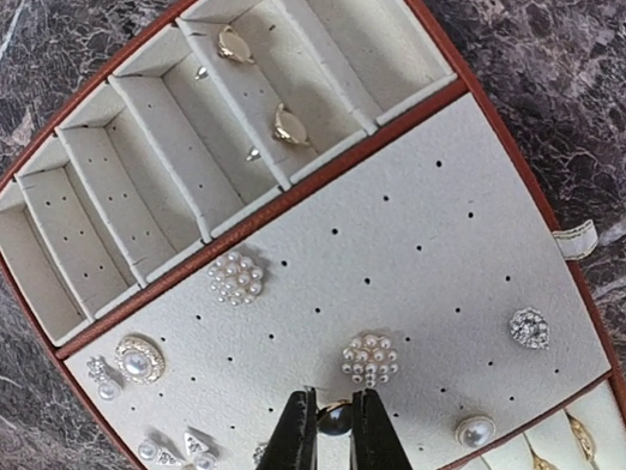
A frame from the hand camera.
Prompt: Which side of the crystal stud at (529, 327) is its near side to the gripper, right or left, as the camera sees it?
Response: left

Prompt: Fill the blank with left or right so the sentence is incorrect for the camera view: 'The gripper is not to the ___ of the crystal stud at (529, 327).'
Response: left

